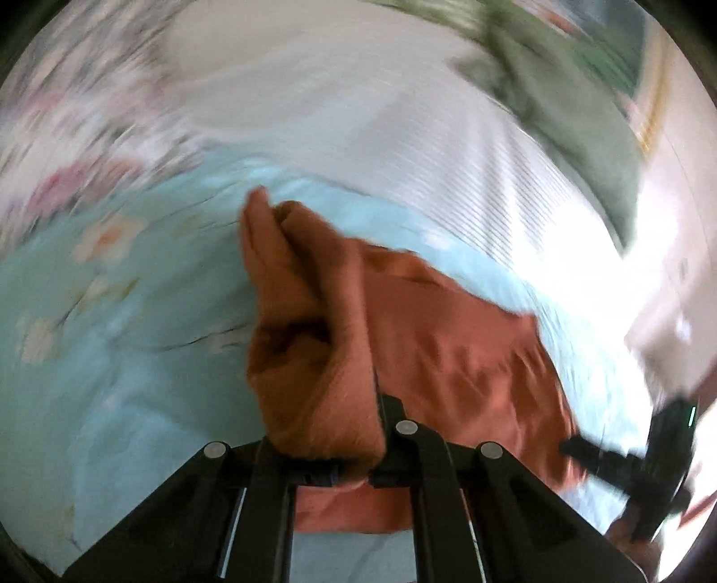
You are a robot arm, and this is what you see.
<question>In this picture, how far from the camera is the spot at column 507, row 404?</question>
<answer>10 in</answer>
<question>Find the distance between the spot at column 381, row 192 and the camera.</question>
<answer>19 in</answer>
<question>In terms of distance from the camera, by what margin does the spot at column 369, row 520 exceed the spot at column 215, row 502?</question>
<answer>4 in</answer>
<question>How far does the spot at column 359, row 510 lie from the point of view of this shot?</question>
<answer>6 in</answer>
